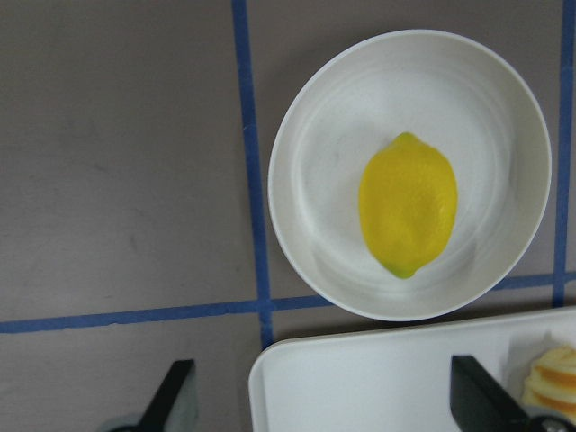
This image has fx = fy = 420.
how far away is the spot at pixel (461, 272) from the spot at pixel (272, 313)
Options: 0.281 m | 0.076 m | 0.146 m | 0.540 m
Answer: 0.146 m
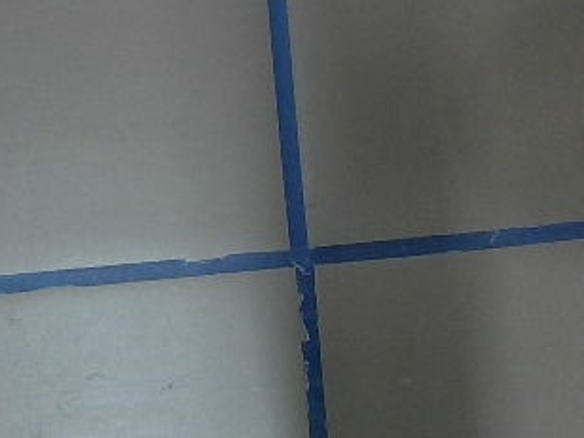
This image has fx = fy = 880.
how far away is the spot at pixel (173, 268) from the spot at pixel (543, 230)
Options: 0.437 m | 0.201 m | 0.043 m | 0.093 m
Answer: 0.201 m
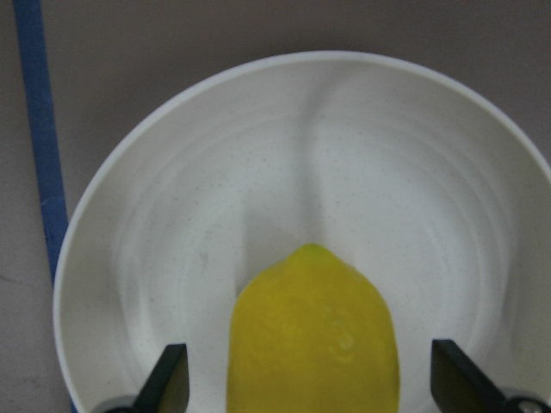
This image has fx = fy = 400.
how far away is the spot at pixel (413, 86) from the spot at pixel (469, 120)
Options: 0.012 m | 0.006 m | 0.024 m | 0.047 m
Answer: 0.024 m
